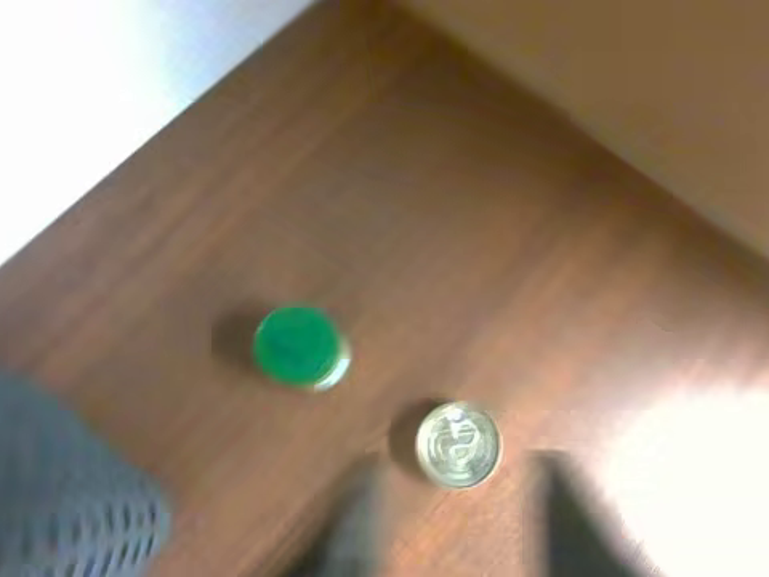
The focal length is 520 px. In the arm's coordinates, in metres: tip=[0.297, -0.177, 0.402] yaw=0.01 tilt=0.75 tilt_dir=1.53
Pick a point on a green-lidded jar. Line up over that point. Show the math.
Green-lidded jar: pixel (301, 350)
Going straight down, the gripper lands at: (445, 461)
Gap right in the image ≈ -0.120 m
Gap up in the image ≈ 0.087 m
Image right, in the arm's axes = (cos(yaw), sin(yaw)) = (cos(0.01), sin(0.01)) = (1.000, 0.010)
Image up, in the arm's axes = (-sin(yaw), cos(yaw)) = (-0.010, 1.000)
Move = gap right · image right + gap up · image up = -0.120 · (1.000, 0.010) + 0.087 · (-0.010, 1.000) = (-0.121, 0.086) m
New position = tip + move = (0.297, -0.177) + (-0.121, 0.086) = (0.176, -0.091) m
Length of the move = √((-0.121)² + 0.086²) = 0.148 m
Lined up already (within 0.02 m)? 0.148 ≥ 0.02, so no
